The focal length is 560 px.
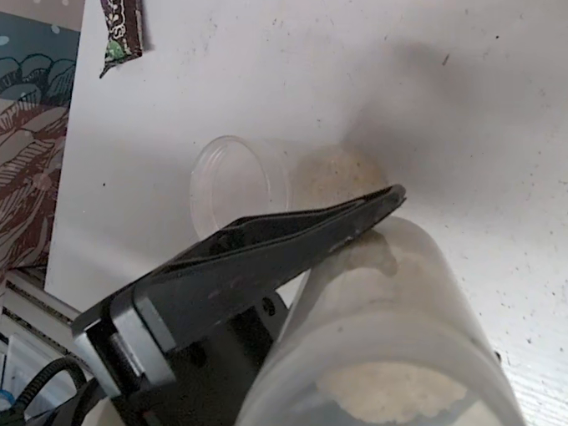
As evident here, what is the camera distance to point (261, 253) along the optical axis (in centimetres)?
17.3

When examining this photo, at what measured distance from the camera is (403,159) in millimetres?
385

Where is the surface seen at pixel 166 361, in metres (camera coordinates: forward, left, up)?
(0.177, 0.032, -0.039)

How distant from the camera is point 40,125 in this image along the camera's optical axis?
0.717 metres

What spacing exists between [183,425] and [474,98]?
26.2 cm

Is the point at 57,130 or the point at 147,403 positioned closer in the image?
the point at 147,403

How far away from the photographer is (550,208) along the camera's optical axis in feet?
1.048

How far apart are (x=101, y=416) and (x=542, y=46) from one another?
0.962 ft

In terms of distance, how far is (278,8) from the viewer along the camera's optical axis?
0.457 meters

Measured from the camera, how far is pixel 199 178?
339 millimetres

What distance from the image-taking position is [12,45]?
0.672 m

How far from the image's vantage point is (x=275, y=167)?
0.313 metres

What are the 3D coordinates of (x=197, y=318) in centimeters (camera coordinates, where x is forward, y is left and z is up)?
(17.4, 2.3, -2.8)

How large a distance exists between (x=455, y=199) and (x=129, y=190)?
13.57 inches

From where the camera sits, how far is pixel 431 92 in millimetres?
370

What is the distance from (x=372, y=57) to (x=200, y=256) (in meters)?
0.262

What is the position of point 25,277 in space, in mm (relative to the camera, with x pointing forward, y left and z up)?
(726, 288, -65)

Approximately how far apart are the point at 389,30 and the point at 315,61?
0.224 feet

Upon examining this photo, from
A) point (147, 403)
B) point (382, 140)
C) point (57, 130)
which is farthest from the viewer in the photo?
point (57, 130)

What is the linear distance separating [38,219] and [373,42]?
50.7 cm

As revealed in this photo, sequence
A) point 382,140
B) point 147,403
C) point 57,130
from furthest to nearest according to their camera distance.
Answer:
point 57,130, point 382,140, point 147,403

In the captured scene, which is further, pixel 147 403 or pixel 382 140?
pixel 382 140
